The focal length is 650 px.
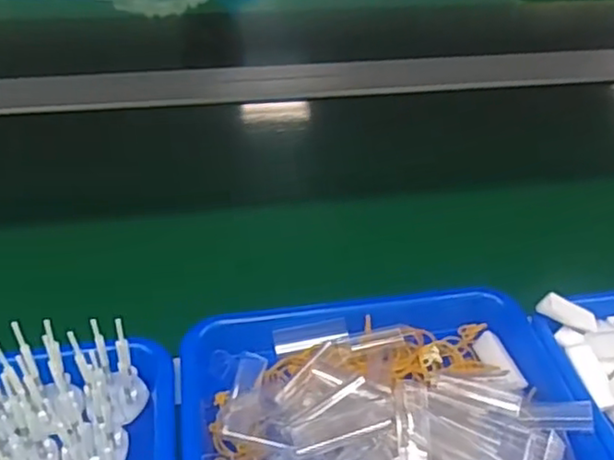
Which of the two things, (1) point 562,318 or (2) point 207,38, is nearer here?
(1) point 562,318

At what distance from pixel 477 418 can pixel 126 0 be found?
3.742 feet

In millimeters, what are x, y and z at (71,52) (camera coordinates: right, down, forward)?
(-625, -473, 1733)

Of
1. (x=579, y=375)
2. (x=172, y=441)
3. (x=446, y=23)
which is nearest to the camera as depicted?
(x=172, y=441)

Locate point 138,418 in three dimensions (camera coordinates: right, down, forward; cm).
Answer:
(-10.9, 12.3, 42.6)

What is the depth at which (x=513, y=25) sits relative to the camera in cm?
158.3

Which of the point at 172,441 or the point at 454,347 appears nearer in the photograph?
the point at 172,441

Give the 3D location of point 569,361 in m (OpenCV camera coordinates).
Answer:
(0.180, 0.090, 0.442)

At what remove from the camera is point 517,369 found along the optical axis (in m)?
0.453

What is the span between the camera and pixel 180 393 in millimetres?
421

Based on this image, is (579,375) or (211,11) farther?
(211,11)

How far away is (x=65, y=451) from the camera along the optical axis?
1.297 ft

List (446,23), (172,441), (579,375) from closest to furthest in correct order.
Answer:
(172,441) → (579,375) → (446,23)

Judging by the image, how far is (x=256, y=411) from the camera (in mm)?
417

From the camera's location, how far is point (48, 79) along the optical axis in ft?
5.553

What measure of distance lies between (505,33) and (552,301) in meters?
1.301

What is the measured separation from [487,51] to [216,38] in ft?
2.384

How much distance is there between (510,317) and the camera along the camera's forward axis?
0.478 meters

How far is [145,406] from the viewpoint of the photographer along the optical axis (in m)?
0.433

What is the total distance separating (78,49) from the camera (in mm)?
1737

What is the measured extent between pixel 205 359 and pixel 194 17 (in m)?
1.470

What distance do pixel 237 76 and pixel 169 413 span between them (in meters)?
1.417

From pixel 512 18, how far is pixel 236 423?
143.8cm
